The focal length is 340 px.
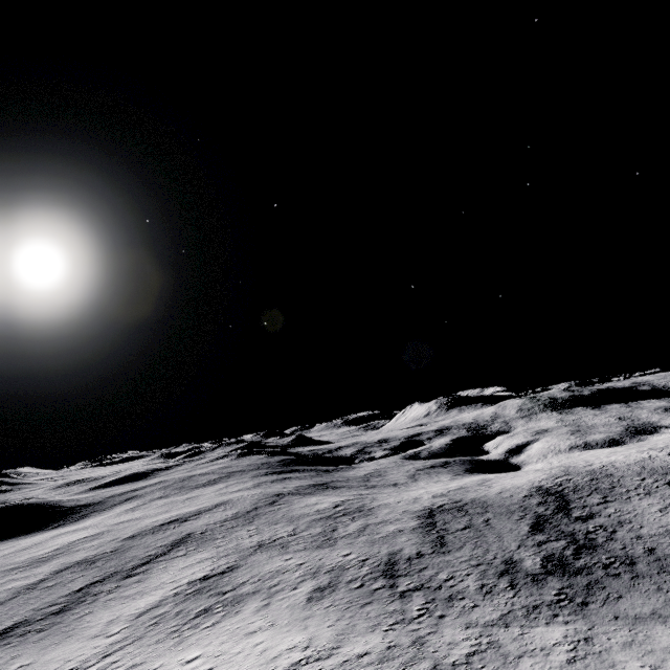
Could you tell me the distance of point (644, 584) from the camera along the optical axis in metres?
27.4

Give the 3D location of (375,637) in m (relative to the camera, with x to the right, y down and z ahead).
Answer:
(2.89, 21.62, 23.98)

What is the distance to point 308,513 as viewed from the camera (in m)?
61.1

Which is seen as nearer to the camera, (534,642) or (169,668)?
(534,642)

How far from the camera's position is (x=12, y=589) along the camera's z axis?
52156mm

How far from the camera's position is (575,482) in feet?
177

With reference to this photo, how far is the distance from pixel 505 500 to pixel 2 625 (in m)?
68.0

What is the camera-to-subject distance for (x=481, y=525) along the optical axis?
143 ft

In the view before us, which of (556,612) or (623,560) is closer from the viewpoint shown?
(556,612)

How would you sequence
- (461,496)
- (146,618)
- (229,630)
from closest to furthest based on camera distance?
(229,630), (146,618), (461,496)

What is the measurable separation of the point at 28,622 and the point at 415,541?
48002 mm

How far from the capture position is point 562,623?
942 inches

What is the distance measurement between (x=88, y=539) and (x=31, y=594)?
27744 mm

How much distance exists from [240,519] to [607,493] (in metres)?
61.1

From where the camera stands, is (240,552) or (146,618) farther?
(240,552)

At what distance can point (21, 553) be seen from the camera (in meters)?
75.6

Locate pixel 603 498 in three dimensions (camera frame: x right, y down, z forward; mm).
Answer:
(36722, 22405, 45812)

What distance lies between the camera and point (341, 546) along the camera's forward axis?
142 ft

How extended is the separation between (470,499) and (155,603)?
4539 centimetres

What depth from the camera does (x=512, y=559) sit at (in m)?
33.9

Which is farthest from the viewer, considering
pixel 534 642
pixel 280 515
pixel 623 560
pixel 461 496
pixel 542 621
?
pixel 280 515

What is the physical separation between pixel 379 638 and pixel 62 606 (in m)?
45.0

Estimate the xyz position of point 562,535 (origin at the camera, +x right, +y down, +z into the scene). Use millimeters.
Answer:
(25531, 22479, 37562)
